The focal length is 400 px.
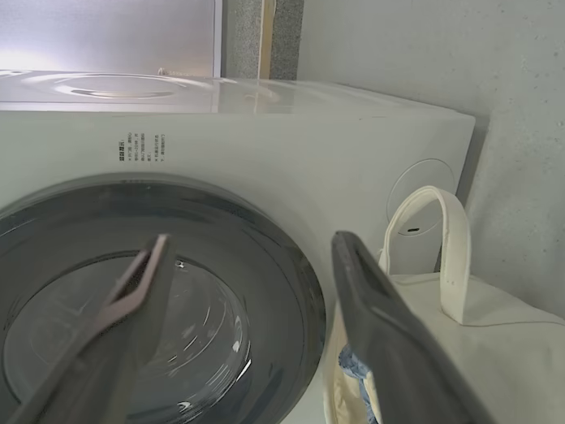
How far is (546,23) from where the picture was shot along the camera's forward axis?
49.4 cm

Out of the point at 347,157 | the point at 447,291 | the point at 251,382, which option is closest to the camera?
the point at 447,291

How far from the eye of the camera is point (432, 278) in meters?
0.499

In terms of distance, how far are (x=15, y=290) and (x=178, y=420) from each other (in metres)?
0.309

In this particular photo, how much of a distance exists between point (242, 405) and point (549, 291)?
0.426 m

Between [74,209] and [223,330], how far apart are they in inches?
11.99

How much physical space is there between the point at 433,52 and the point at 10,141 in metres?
0.632

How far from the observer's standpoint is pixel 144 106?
0.415m

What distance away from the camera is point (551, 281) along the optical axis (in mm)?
498

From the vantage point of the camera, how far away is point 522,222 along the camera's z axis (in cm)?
53.5

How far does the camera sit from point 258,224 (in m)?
0.441

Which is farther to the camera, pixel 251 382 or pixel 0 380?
pixel 251 382

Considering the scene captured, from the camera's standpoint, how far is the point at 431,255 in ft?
1.906

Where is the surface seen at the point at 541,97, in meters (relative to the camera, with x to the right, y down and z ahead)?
(0.317, -0.140, 0.503)

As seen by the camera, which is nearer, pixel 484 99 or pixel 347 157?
pixel 347 157

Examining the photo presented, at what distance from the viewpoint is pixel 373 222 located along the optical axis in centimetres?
54.5

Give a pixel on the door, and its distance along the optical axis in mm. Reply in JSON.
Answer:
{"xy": [60, 320], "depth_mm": 492}

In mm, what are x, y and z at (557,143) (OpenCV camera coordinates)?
(323, -81, 487)
